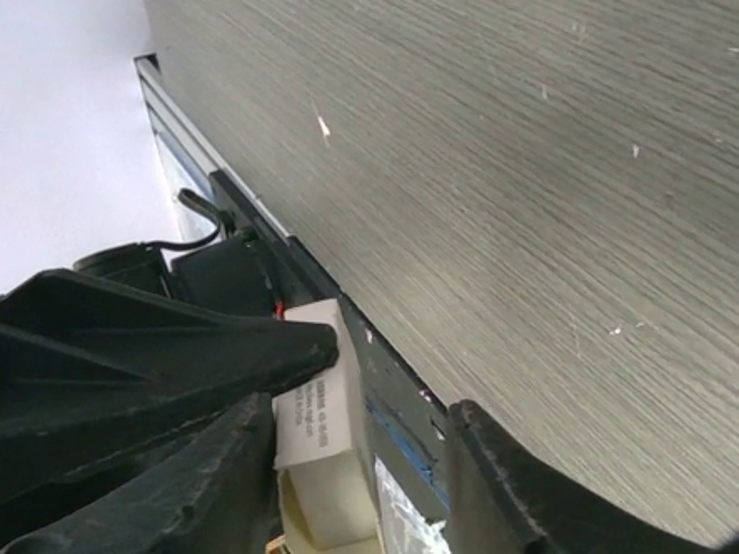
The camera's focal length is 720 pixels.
In camera coordinates, the spot at pixel (219, 406) has a depth of 15 cm.
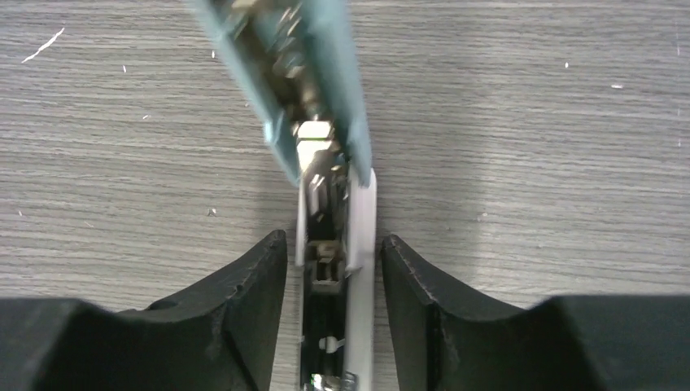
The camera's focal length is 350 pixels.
In camera coordinates, the spot at pixel (473, 220) has a depth of 15 cm.
